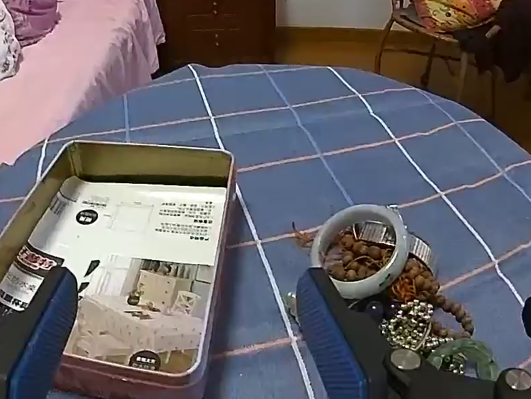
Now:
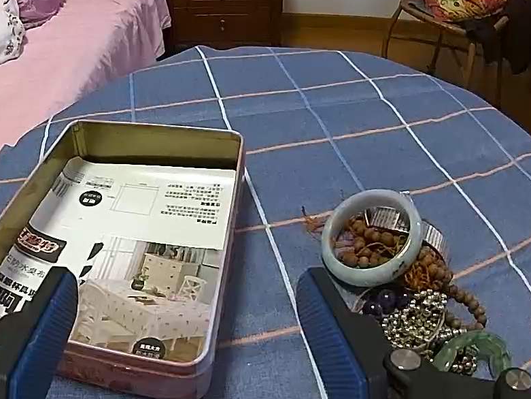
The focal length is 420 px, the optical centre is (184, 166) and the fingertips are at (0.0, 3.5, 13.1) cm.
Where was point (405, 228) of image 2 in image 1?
[391, 241]
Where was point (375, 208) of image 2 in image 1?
[363, 223]
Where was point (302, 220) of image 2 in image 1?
[292, 235]
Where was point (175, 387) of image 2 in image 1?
[170, 397]
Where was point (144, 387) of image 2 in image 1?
[141, 397]
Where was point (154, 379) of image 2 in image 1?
[150, 390]
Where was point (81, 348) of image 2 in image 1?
[81, 361]
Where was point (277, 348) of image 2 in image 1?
[268, 360]
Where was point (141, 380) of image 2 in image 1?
[137, 391]
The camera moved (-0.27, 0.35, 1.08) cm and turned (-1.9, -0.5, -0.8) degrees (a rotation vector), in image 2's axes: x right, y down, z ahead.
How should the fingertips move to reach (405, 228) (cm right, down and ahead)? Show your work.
Match in image 1: (391, 241)
Lens distortion: too large to triangulate
Estimated depth ≈ 25.6 cm
Right of the camera ≈ 15.0 cm
Down from the camera ≈ 4.2 cm
Offset = (right, down, depth) − fingertips = (15.0, 4.2, 25.6) − (0.0, 3.5, 13.1) = (15.0, 0.7, 12.5) cm
If I closed now, would that point be between the fingertips? no
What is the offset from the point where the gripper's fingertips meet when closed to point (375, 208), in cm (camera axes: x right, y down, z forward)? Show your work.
Match in image 1: (363, 223)
Lens distortion: too large to triangulate
Estimated depth ≈ 27.6 cm
Right of the camera ≈ 13.6 cm
Down from the camera ≈ 3.0 cm
Offset = (right, down, depth) − fingertips = (13.6, 3.0, 27.6) − (0.0, 3.5, 13.1) = (13.6, -0.5, 14.5) cm
If I closed now, would that point be between the fingertips? no
